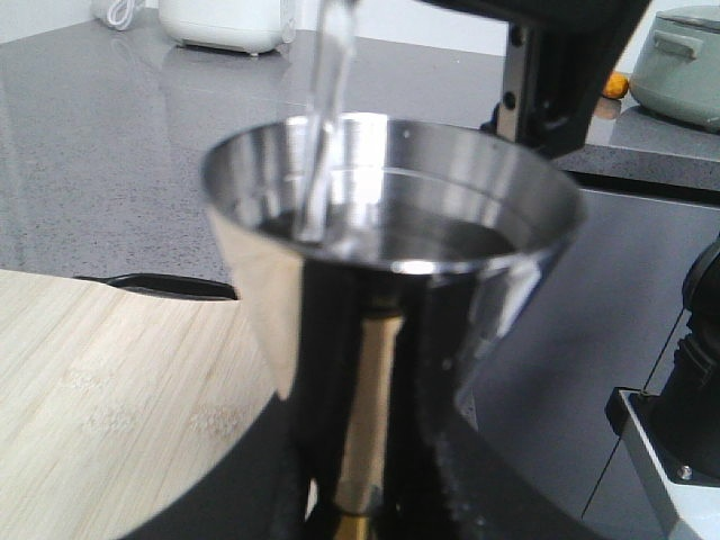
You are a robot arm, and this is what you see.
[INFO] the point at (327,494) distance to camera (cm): 7.1
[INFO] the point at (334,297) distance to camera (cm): 6.6
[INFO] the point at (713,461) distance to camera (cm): 36.9
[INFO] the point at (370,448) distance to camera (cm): 7.7
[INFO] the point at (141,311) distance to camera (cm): 28.3
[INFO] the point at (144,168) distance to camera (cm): 48.3
